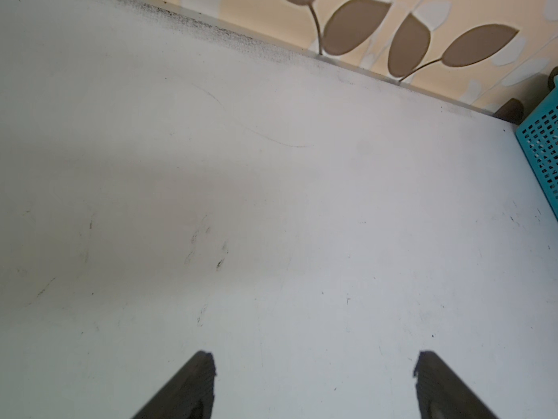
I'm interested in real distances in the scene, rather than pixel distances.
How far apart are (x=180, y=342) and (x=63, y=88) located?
0.224m

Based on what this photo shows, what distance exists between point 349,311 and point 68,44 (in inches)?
13.76

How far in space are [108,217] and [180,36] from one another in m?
0.208

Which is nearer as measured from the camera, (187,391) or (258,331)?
(187,391)

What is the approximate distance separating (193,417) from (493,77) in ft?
2.114

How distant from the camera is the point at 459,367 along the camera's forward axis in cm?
26.5

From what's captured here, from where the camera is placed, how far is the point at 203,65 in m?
0.315

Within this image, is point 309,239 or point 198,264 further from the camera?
point 309,239

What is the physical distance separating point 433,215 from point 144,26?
0.399 meters

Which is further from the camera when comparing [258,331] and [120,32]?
[120,32]

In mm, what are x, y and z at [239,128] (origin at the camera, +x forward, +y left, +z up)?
(298, 40, 80)

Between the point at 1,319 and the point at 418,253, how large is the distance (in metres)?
0.361

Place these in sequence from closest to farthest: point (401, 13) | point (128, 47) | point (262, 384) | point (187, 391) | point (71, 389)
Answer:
point (187, 391), point (71, 389), point (262, 384), point (128, 47), point (401, 13)

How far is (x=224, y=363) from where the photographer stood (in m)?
0.211

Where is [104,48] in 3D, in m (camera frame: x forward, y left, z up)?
(0.286, 0.163, 0.143)

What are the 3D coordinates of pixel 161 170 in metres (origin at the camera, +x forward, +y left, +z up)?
(0.256, 0.102, 0.032)

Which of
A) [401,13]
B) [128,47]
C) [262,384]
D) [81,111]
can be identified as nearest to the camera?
[262,384]

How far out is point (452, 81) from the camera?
1.529 ft

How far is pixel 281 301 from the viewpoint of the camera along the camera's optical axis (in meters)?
0.241

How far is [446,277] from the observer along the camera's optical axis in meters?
0.306

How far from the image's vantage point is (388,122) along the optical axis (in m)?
0.380

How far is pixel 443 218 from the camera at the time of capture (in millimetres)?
343

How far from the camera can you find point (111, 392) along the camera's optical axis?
0.190m
